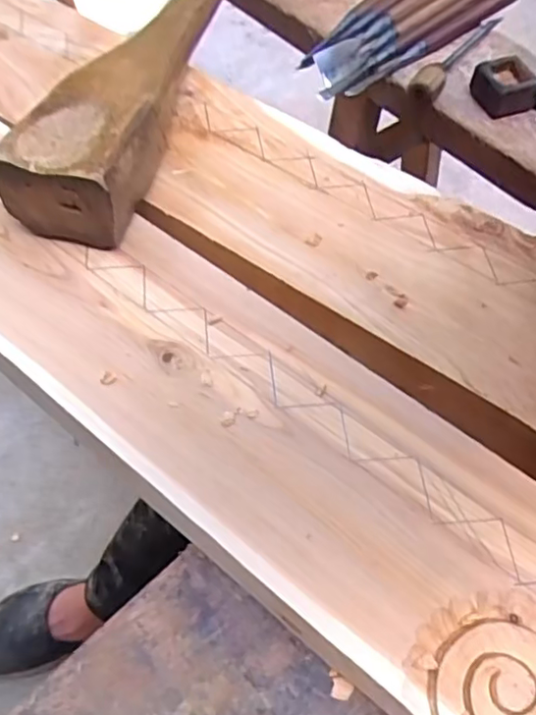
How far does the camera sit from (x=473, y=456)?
27.9 cm

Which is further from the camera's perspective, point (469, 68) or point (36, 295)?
point (469, 68)

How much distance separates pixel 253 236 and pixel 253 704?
9.85 inches

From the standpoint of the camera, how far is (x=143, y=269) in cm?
34.0

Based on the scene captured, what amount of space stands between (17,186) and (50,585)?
61.9 centimetres

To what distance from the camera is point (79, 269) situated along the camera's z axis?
34.2 centimetres

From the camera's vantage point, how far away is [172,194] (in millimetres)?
381

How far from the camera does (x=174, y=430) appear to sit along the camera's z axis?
288 mm

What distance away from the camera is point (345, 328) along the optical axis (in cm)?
33.5

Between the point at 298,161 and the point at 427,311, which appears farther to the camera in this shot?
the point at 298,161

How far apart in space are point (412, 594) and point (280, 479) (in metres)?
0.076

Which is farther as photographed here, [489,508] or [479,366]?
[479,366]

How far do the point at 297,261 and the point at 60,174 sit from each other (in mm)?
130

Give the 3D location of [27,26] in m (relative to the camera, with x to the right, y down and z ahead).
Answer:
(-0.175, -0.242, 0.475)

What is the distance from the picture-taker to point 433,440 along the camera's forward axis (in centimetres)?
28.3

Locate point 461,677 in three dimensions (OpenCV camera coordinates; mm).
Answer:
(77, 127, 229)

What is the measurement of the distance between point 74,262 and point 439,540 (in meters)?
0.241

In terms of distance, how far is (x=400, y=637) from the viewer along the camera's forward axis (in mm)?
236

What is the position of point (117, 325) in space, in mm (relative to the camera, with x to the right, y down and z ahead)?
(-78, -16, 321)

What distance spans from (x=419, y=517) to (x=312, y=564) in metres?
0.052

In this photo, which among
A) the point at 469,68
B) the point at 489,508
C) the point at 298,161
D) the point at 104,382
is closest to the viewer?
the point at 489,508

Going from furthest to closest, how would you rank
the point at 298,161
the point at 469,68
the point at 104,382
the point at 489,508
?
1. the point at 469,68
2. the point at 298,161
3. the point at 104,382
4. the point at 489,508

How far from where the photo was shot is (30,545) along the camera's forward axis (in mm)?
846
